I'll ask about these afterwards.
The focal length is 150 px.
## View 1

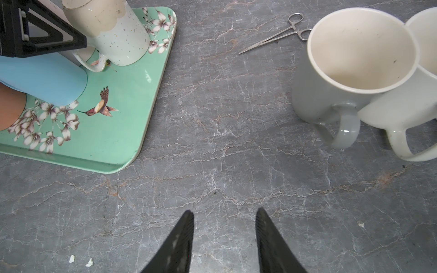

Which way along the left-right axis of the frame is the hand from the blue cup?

right

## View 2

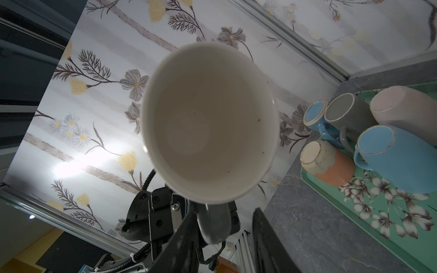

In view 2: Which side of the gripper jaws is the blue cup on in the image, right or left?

right

